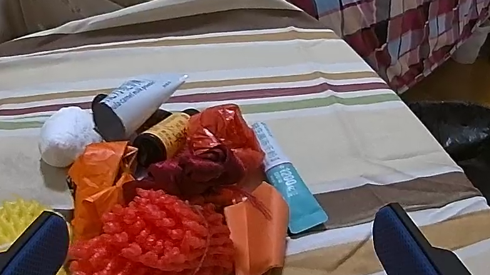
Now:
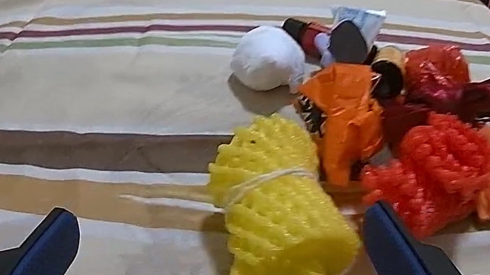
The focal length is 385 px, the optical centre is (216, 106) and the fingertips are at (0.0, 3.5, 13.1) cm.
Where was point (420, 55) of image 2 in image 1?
[197, 120]
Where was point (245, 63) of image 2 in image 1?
[41, 145]
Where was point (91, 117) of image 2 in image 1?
out of view
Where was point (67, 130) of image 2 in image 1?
out of view
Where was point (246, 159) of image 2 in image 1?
out of view
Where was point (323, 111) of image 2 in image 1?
[76, 188]
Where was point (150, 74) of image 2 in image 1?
out of view
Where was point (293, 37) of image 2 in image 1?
[92, 115]
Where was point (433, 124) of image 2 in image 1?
[135, 201]
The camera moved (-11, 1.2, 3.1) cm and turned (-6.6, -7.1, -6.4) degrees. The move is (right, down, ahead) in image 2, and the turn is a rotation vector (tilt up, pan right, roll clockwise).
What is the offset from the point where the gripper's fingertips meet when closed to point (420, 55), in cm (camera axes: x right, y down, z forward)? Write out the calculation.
In image 1: (197, 120)
Lens distortion: too large to triangulate
Depth: about 21.7 cm
Right of the camera: about 12.9 cm
Down from the camera: about -3.2 cm
From the fingertips = (right, down, depth) - fingertips = (12.9, -3.2, 21.7) - (0.0, 3.5, 13.1) = (12.9, -6.7, 8.6) cm
If I closed now, would that point be between the fingertips? no
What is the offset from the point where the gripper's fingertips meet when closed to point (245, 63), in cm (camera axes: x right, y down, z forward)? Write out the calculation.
In image 1: (41, 145)
Lens distortion: too large to triangulate
Depth: about 23.3 cm
Right of the camera = (x - centre x) * depth / focal length = (245 - 216) * 23.3 / 385 = 1.8 cm
Down from the camera = (y - centre y) * depth / focal length = (63 - 106) * 23.3 / 385 = -2.6 cm
From the fingertips = (right, down, depth) - fingertips = (1.8, -2.6, 23.3) - (0.0, 3.5, 13.1) = (1.8, -6.1, 10.2) cm
If I closed now, would that point be between the fingertips? no
